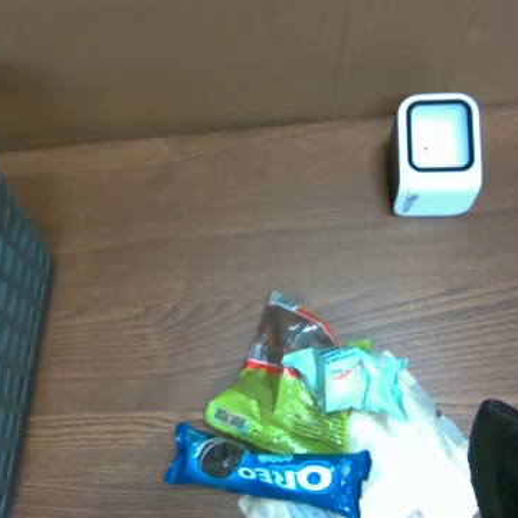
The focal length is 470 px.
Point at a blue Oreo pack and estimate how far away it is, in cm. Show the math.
Pixel: (318, 481)
Edges: (177, 450), (360, 485)
Size in the image = √((360 - 177)² + (485 - 450)²) = 186 px
True size ≈ 17.5 cm
Depth = focal length · true size / size in the image = 470 · 17.5 / 186 = 44.2 cm
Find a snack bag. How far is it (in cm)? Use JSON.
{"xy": [266, 412], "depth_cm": 46.2}
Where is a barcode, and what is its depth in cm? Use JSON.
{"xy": [229, 417], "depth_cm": 47.4}
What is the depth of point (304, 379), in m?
0.45
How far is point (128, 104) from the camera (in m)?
0.62
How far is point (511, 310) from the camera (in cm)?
51.4
